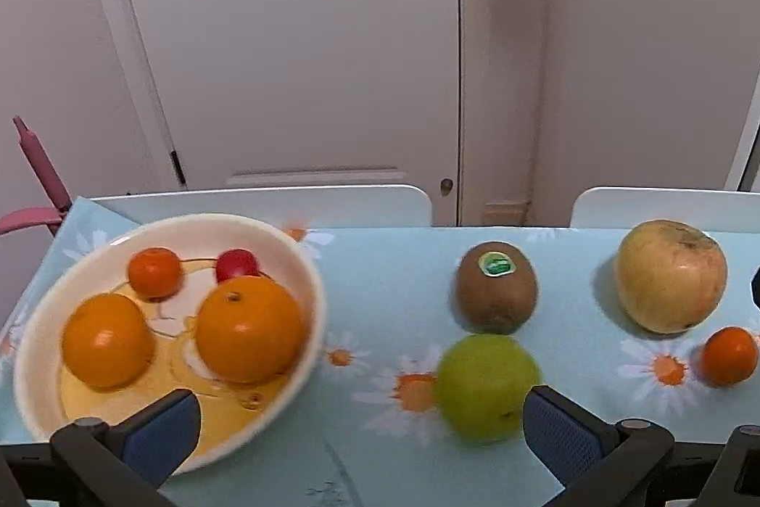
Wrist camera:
> will need to grip the small orange at x=249, y=324, how wide is it
Tell me briefly.
Best guess: 6.1 centimeters.
> Determine the distance from the kiwi at x=495, y=288 to the light blue daisy cloth at x=362, y=461. Tell me briefly.
12.3 centimeters
> Estimate how far the green round fruit at x=486, y=376 lies from the small orange at x=249, y=324 in the physical scene. Tell me briefly.
Roughly 12.4 centimeters.
